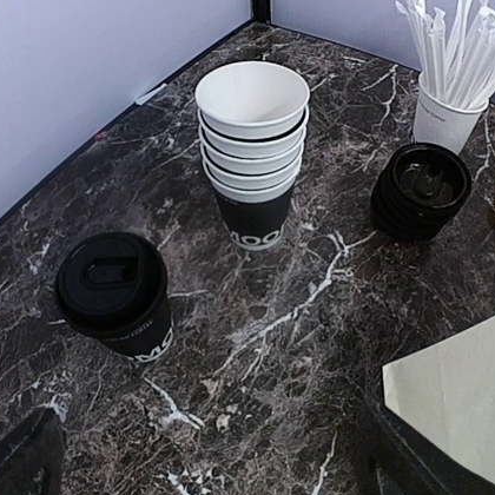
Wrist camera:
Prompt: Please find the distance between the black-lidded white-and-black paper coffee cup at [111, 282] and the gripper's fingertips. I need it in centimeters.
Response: 20.2 cm

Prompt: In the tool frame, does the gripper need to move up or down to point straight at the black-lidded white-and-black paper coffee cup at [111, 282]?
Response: down

